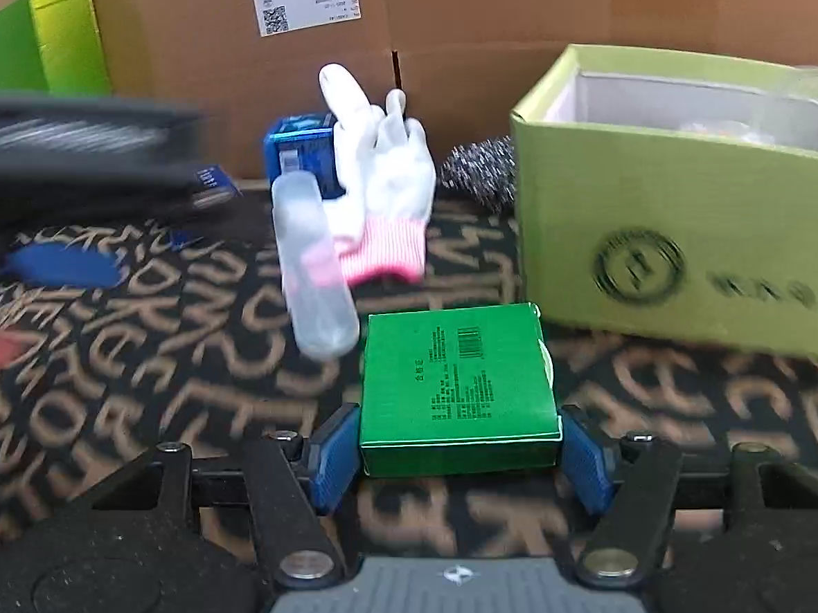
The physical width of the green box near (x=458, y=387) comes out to 49 mm.
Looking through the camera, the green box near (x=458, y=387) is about 132 mm away.
